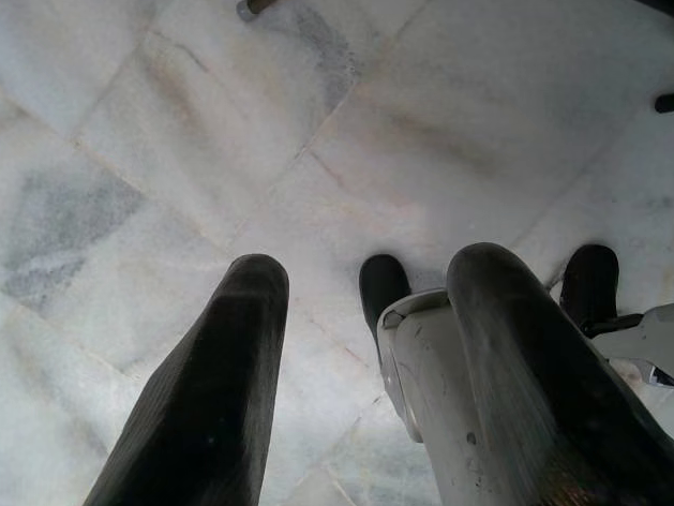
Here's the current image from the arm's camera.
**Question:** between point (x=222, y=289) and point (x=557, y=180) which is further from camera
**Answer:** point (x=557, y=180)

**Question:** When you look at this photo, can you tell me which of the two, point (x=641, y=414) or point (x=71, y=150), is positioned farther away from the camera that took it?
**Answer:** point (x=71, y=150)

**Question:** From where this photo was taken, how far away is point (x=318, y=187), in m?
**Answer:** 0.617

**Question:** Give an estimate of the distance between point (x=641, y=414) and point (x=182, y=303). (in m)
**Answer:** 0.639

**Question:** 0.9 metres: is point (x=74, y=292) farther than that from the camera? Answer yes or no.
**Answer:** no

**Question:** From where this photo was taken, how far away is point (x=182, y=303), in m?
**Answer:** 0.640

